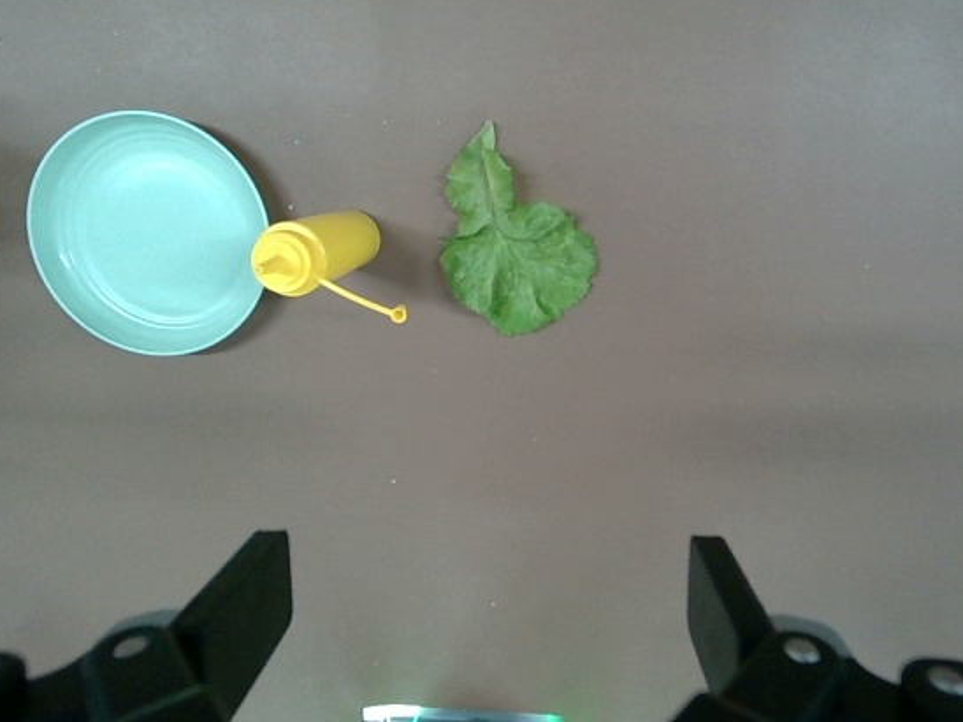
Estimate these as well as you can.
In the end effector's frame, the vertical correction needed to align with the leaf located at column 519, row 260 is 4.8 centimeters up.
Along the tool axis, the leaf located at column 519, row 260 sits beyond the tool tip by 40.2 centimeters.
